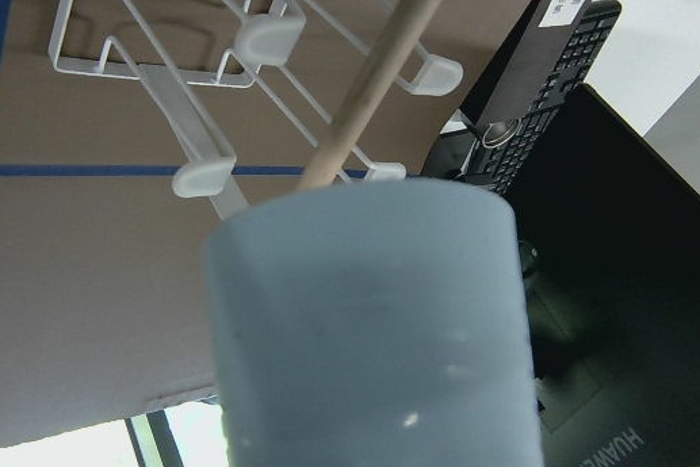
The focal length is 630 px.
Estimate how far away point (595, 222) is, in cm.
61.6
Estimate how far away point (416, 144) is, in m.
0.611
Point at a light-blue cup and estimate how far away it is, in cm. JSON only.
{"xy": [370, 347], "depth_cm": 10.7}
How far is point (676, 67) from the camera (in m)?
1.002
